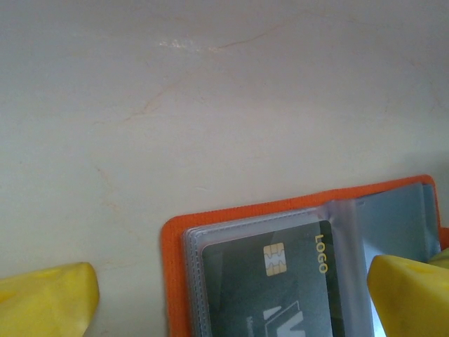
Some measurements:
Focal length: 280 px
To bring the tool in line with the dark card at (271, 283), nudge it right.
